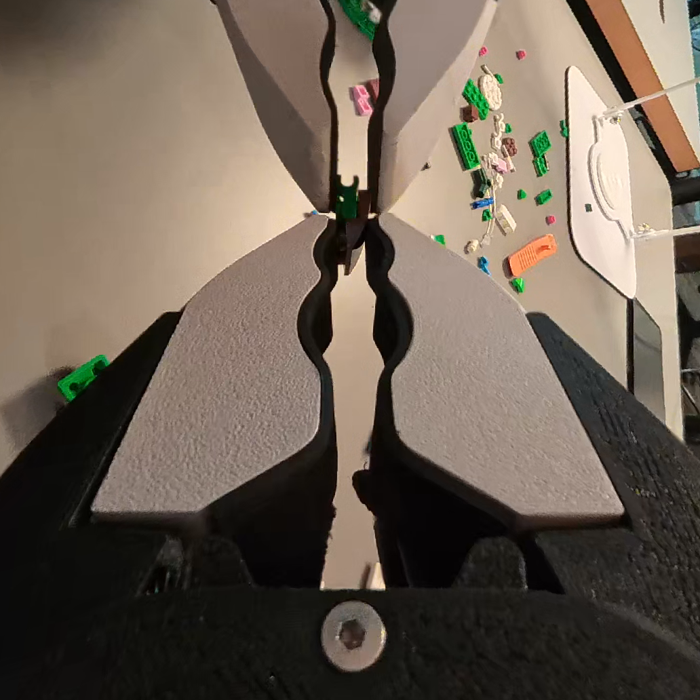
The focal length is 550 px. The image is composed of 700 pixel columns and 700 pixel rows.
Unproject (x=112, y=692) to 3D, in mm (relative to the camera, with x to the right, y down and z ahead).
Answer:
(-20, 27, 52)

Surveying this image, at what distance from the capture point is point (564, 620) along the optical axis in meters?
0.06

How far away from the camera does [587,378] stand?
0.08m

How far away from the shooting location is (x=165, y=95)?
0.21 m

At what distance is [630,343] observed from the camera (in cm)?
58.2

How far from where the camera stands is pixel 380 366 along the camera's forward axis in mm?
292

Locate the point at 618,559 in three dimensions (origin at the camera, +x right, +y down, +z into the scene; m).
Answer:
(0.029, 0.021, 0.063)

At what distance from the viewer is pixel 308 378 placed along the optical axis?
8.2 centimetres

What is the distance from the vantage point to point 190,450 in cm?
7.3

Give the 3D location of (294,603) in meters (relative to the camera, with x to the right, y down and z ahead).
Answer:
(-0.005, 0.023, 0.056)

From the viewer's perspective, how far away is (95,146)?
18.9 cm

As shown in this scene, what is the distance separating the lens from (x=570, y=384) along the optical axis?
81mm
